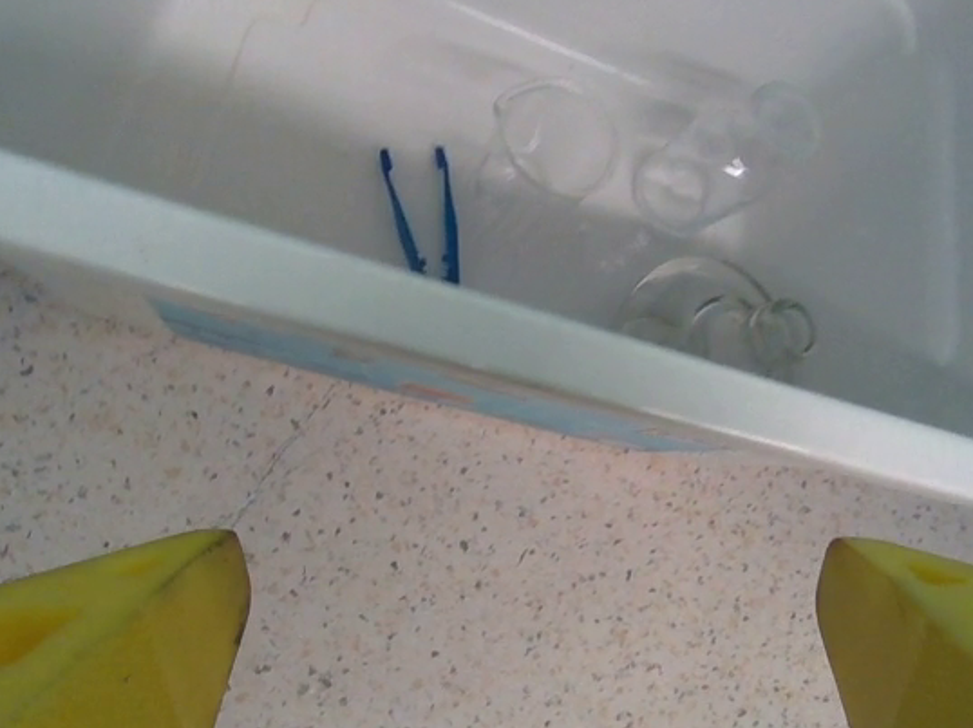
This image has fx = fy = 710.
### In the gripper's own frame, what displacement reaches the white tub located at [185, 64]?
left: 0.141 m / up: 0.035 m / forward: 0.228 m

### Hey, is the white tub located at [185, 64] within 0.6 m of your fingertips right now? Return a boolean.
true

